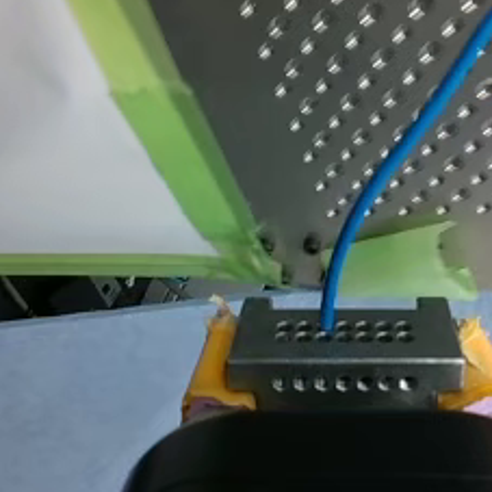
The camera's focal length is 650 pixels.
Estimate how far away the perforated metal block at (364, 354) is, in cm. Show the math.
True size: about 4.0 cm
Opposite edges: (228, 354), (462, 354)
Size in the image = 462 - 228 = 234 px
Depth = focal length * true size / size in the image = 650 * 4.0 / 234 = 11.1 cm
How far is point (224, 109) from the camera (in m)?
0.316
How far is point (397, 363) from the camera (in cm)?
11.0
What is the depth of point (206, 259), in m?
0.425
